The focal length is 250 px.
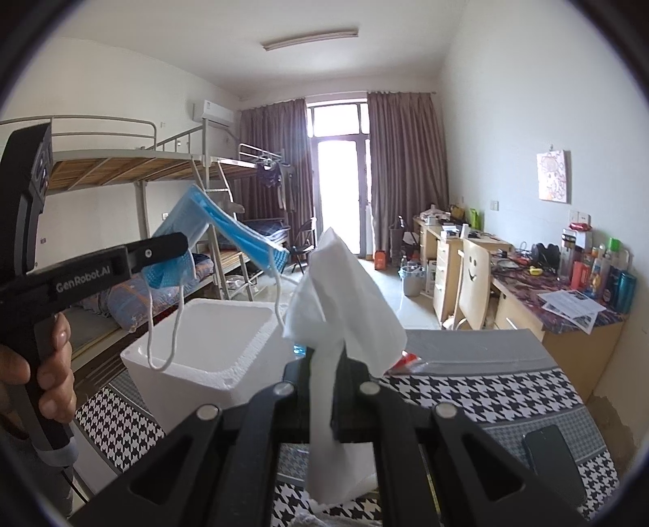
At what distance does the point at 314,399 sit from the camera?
8.1cm

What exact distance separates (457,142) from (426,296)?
79.25 inches

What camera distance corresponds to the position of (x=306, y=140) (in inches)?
135.64

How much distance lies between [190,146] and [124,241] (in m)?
1.54

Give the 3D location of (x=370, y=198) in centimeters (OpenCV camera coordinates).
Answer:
(69.0, -117.8, 357.0)

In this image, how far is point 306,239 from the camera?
3.37 metres

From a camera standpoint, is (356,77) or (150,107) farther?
(356,77)

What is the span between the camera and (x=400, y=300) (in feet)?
8.09

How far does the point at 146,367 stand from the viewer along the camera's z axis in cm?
19.4

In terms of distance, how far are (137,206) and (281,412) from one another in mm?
2850

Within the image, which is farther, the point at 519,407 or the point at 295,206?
the point at 295,206

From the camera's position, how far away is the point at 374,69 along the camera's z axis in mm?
2720

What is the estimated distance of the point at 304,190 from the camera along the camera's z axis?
366.3cm

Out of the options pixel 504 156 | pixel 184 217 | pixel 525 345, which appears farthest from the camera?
pixel 504 156

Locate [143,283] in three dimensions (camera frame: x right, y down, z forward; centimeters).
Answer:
(-105.6, 4.4, 116.8)

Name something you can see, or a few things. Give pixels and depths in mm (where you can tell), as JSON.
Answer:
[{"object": "bench", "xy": [507, 393], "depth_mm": 304}, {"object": "phone", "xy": [554, 454]}, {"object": "white tissue", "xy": [341, 300], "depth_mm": 112}, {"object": "open foam box", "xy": [211, 349], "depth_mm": 358}]

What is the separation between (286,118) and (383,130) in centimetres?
155.9

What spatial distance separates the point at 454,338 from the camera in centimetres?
49.2
